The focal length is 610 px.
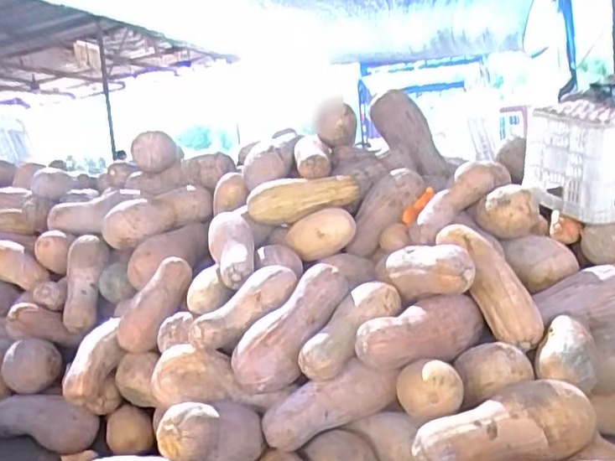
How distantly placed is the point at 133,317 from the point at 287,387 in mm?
515

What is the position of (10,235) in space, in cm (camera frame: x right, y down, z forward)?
(-105.5, 1.9, 216.5)

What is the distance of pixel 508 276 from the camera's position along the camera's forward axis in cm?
162.4

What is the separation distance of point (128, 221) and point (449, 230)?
3.293ft

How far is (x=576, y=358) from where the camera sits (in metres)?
1.413

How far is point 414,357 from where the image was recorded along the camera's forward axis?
1.473 metres

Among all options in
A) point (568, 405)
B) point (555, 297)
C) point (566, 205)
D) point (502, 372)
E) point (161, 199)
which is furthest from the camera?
point (161, 199)

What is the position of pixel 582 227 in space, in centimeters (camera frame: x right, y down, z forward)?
(83.8, -0.9, 185.7)

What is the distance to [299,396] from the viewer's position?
1477 mm

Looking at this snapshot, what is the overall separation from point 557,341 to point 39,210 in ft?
5.655

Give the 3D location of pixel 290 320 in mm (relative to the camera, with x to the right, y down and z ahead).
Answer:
(-42, 228, 1541)

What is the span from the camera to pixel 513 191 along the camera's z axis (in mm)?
1877

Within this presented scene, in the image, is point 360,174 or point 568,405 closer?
point 568,405

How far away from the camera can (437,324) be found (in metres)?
1.528

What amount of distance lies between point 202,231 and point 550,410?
1237mm

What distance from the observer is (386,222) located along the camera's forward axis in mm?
2021

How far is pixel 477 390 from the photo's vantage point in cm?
144.7

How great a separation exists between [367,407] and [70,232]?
119.2 cm

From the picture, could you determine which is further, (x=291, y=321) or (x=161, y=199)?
(x=161, y=199)

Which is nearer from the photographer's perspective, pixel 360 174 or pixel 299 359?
pixel 299 359

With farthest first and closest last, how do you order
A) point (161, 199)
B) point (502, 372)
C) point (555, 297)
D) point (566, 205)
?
1. point (161, 199)
2. point (566, 205)
3. point (555, 297)
4. point (502, 372)

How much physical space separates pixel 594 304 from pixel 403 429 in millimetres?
649

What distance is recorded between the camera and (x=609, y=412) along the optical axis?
5.307 ft
